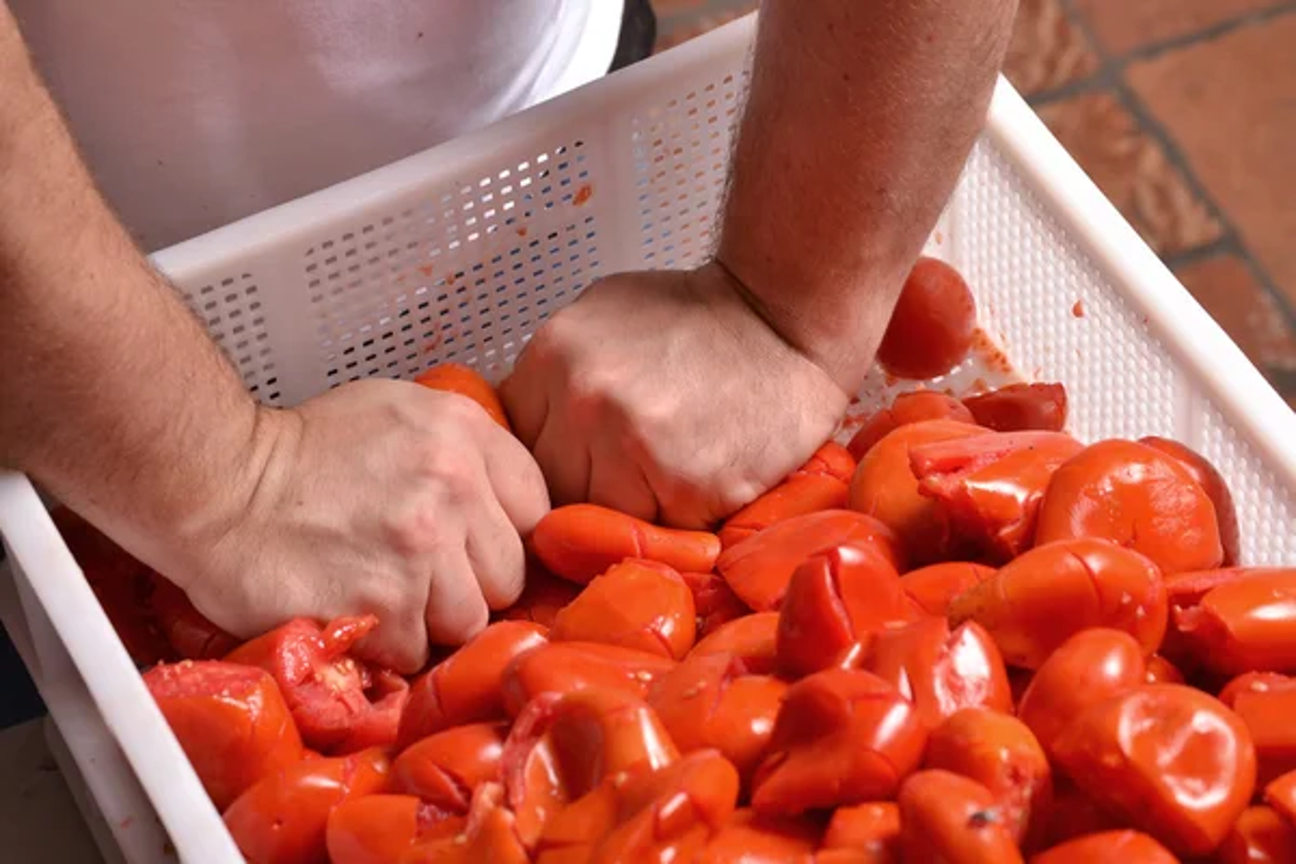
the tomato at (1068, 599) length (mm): 68
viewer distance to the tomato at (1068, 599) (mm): 917
